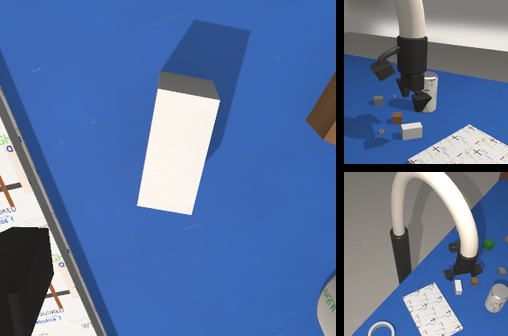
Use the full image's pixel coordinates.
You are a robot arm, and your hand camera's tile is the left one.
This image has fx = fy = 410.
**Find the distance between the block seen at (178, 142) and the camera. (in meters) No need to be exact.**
0.16 meters

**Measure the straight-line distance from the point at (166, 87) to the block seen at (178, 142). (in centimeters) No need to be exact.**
2 centimeters

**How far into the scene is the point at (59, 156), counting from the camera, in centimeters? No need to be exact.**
20 centimeters

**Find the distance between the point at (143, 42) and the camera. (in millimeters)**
177 millimeters

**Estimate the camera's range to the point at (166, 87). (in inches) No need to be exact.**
6 inches

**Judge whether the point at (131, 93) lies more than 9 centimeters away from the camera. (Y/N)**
Y

